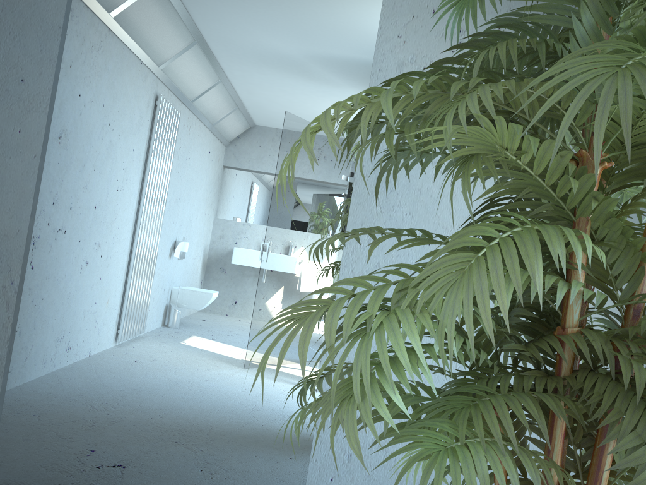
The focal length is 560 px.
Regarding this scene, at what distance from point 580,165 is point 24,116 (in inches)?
73.3

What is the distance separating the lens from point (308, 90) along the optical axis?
196 cm

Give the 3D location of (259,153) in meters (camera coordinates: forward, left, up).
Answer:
(1.96, 0.22, 0.31)

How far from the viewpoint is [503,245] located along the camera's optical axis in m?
0.68

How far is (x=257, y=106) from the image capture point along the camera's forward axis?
1.97 m

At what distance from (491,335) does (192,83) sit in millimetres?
1628

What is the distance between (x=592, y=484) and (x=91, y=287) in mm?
1676

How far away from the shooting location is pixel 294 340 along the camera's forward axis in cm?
195

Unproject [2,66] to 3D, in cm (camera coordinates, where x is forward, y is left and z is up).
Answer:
(197, 113, 62)

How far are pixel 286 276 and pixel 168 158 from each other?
1.92ft

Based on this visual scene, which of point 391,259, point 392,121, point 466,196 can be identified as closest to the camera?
point 392,121

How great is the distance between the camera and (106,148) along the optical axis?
197cm

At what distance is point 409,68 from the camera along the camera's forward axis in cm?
194

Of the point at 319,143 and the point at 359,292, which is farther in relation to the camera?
the point at 319,143

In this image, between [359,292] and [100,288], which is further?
[100,288]

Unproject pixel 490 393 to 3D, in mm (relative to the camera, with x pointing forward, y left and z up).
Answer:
(782, -234, -210)

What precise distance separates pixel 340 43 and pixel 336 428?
143 centimetres

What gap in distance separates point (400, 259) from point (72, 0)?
1479mm

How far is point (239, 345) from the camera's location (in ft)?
6.39

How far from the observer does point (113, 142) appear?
1.97 metres

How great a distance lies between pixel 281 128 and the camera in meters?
1.96

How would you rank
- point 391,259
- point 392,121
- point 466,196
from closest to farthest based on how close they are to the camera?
point 392,121
point 466,196
point 391,259

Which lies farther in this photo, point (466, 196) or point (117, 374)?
point (117, 374)
